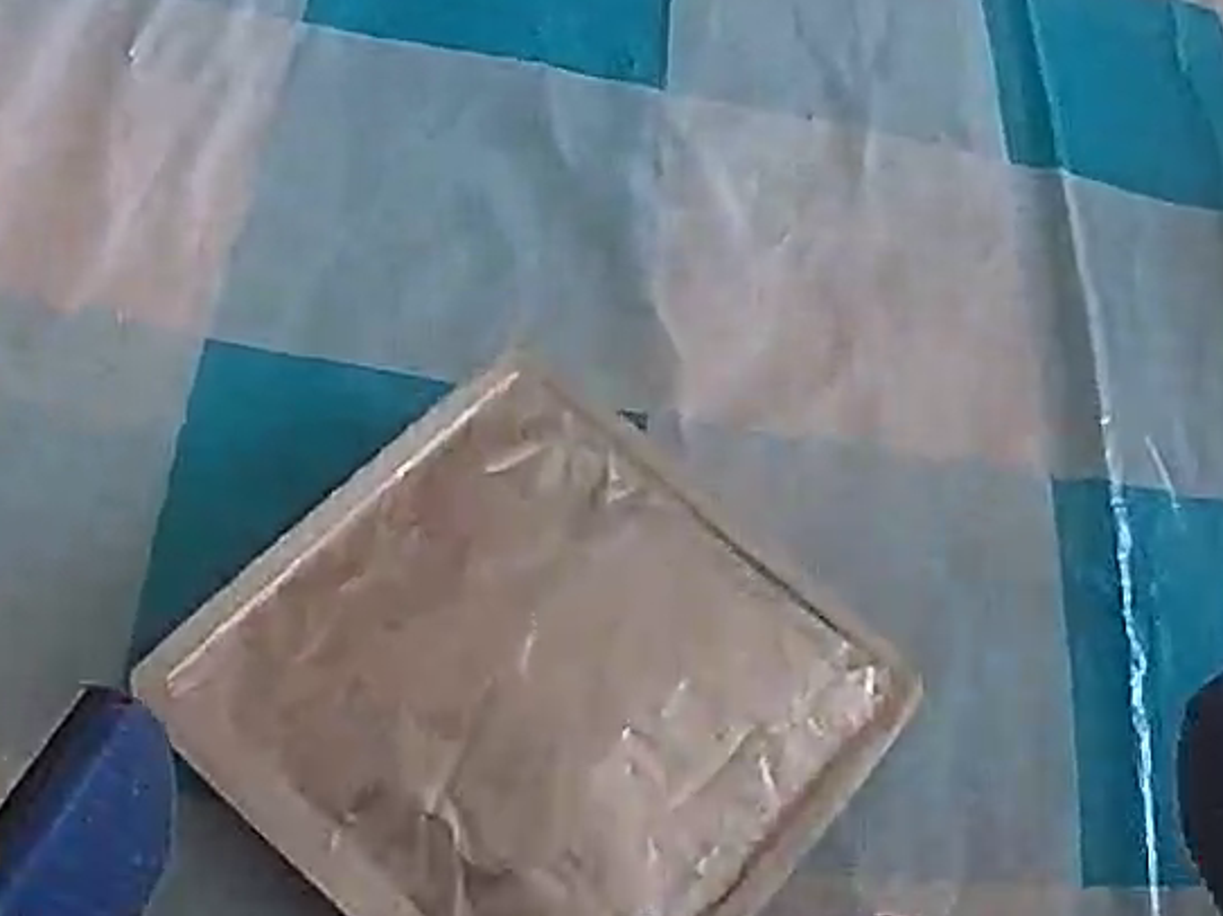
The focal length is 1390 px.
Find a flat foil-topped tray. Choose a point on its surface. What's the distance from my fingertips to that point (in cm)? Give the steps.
Where the fingertips would meet: pixel (668, 681), depth ≈ 13.1 cm
Flat foil-topped tray: pixel (533, 723), depth ≈ 13.7 cm
Ahead = object depth - fingertip depth = 13.7 - 13.1 = 0.6 cm
Right of the fingertips ≈ -1.4 cm
Down from the fingertips ≈ 0.6 cm
Total distance = sqrt(ahead^2 + right^2 + down^2) = sqrt(0.6^2 + (-1.4)^2 + 0.6^2) = 1.6 cm
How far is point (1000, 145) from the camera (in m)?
0.22
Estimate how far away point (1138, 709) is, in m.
0.17
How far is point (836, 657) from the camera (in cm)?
15.0
